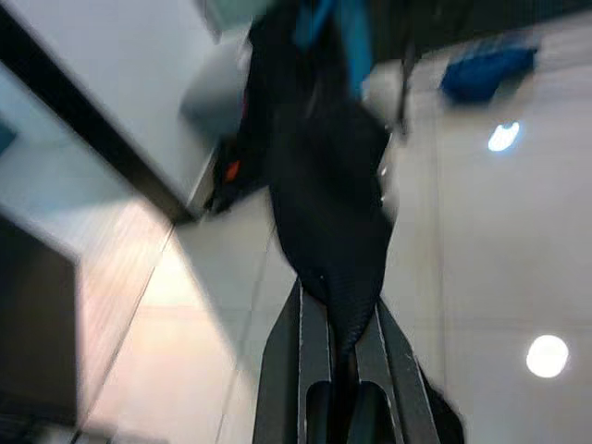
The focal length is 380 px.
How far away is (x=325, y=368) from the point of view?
7.2 centimetres

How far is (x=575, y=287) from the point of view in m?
0.863

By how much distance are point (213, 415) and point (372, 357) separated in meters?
1.049

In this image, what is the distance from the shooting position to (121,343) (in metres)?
1.226

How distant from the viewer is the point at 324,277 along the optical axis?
0.087 metres

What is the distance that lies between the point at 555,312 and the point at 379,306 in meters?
0.976

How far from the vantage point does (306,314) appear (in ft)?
0.267

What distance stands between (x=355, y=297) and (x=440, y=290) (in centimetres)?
96.5

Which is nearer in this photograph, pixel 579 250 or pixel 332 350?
pixel 332 350

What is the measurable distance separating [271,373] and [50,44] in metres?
1.217

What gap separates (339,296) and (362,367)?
0.62 inches

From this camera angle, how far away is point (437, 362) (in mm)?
875

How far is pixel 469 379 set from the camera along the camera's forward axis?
83.7 centimetres

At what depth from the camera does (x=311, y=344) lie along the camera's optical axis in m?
0.076

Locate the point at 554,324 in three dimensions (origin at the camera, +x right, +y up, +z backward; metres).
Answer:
(0.573, -0.240, -0.840)

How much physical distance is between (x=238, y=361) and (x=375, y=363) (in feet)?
3.435

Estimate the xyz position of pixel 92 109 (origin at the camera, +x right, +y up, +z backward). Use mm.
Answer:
(-599, 313, -1089)

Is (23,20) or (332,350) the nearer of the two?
(332,350)

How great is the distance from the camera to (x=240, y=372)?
39.85 inches

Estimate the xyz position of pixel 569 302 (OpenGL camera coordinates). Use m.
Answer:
(0.614, -0.195, -0.851)
